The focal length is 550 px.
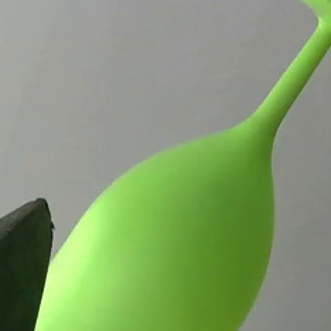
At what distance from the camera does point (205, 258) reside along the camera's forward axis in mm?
195

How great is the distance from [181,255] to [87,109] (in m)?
0.525

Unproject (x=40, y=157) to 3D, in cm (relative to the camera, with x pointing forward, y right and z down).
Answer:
(71.9, -15.9, -1.0)

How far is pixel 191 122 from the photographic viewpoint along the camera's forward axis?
699 mm

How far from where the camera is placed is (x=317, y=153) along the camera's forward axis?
0.706 m

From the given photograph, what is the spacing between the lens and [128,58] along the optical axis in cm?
67.7

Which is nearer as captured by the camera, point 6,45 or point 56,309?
point 56,309

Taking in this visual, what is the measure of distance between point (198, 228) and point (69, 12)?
1.725 ft

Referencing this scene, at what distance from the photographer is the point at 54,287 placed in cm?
21.3

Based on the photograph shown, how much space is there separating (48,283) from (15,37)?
51.7cm

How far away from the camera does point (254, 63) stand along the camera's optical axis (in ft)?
2.208

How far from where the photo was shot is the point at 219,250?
0.642 ft

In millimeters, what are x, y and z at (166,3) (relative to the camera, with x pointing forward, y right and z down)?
(655, 1, -193)

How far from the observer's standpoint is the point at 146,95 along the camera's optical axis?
0.690 metres

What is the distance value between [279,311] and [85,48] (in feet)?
1.465

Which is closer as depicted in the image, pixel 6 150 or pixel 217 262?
pixel 217 262

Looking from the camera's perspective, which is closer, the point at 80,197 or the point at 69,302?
the point at 69,302
